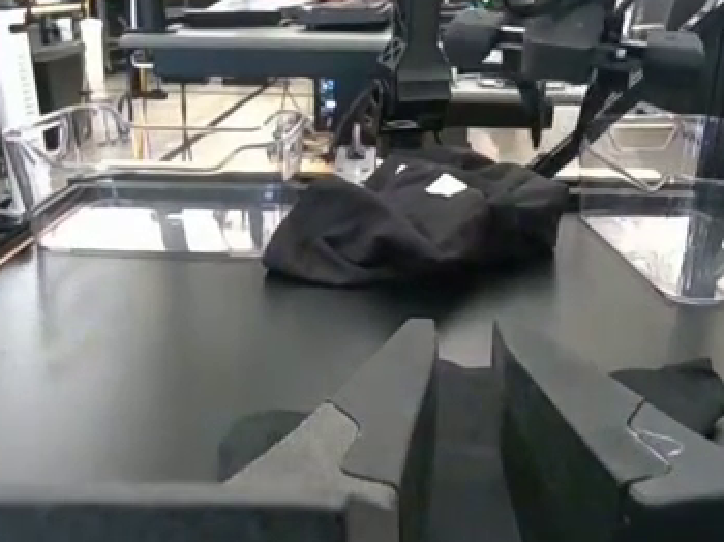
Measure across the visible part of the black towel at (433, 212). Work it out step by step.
Real size ~ 26.9 cm
Edges: (276, 229), (566, 198)
Size in the image = sqrt((566 - 276)**2 + (229 - 198)**2) = 292 px
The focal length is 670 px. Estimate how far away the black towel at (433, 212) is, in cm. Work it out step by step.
Depth = focal length * real size / size in the image = 670 * 26.9 / 292 = 61.7 cm
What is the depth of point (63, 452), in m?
0.377
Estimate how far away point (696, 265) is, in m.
0.554
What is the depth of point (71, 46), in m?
3.587
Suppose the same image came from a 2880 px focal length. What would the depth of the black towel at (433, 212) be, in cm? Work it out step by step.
Depth = focal length * real size / size in the image = 2880 * 26.9 / 292 = 265.3 cm
